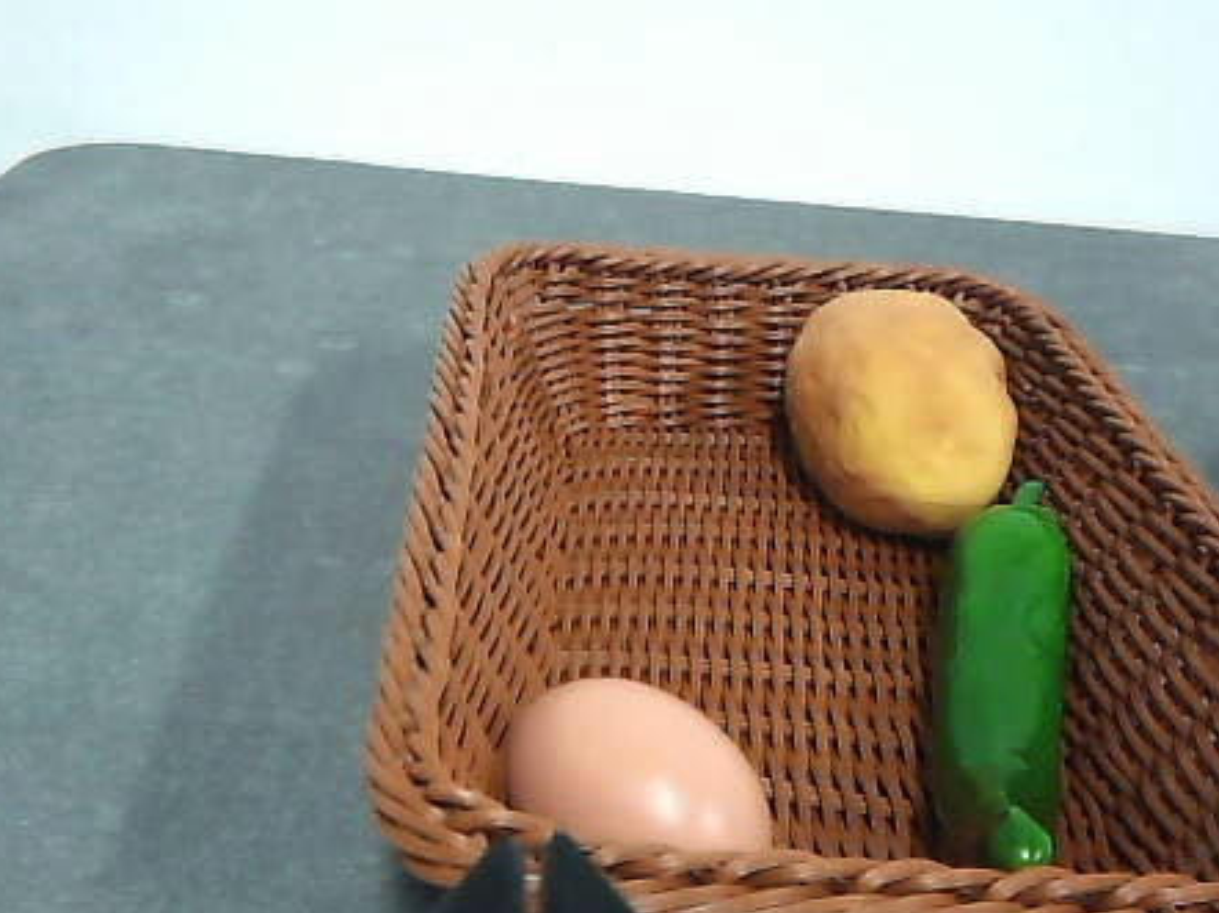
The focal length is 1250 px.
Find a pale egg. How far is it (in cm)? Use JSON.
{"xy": [638, 773], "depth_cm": 23.4}
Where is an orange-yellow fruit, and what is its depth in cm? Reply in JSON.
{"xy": [900, 412], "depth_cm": 35.2}
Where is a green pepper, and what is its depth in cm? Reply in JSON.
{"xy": [1002, 679], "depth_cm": 28.7}
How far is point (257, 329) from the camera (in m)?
0.503
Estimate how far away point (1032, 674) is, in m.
0.289
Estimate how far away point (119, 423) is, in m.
0.430
